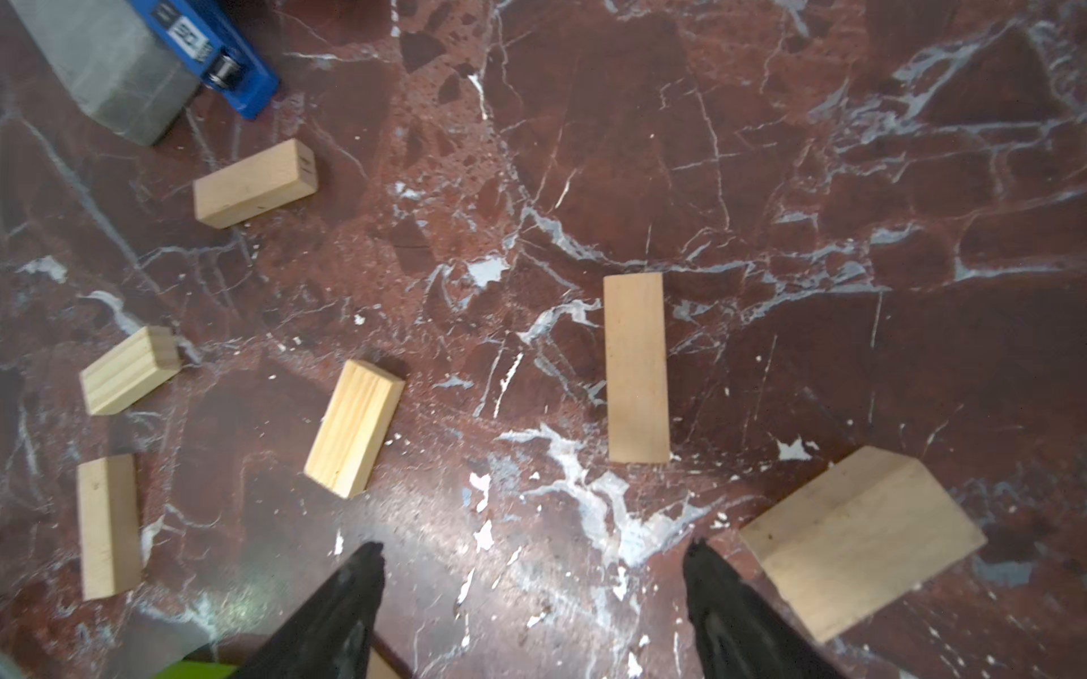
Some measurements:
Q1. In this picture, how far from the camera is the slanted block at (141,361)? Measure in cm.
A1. About 23.3 cm from the camera.

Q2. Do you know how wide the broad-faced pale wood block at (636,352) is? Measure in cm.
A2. Best guess: 2.5 cm.

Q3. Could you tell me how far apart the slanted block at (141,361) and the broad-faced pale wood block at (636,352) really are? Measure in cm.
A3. It's about 29.0 cm.

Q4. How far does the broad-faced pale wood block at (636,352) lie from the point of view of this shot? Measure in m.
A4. Approximately 0.165 m.

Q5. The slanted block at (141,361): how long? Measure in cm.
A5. It measures roughly 6.6 cm.

